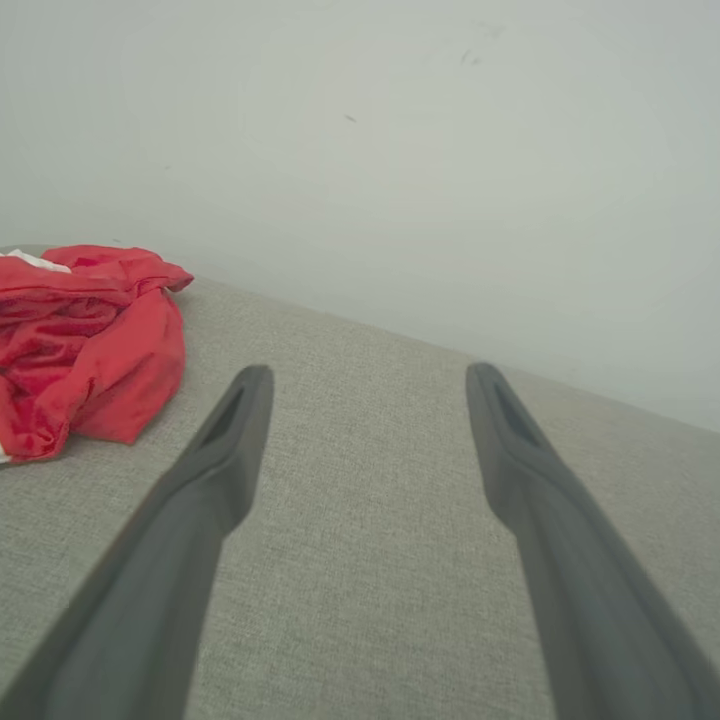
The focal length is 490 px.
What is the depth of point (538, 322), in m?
0.635
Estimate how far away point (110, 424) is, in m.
0.262
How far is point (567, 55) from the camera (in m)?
0.498
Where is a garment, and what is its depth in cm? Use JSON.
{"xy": [13, 351], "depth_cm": 25.6}
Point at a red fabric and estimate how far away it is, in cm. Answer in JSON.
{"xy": [62, 341], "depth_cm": 26.9}
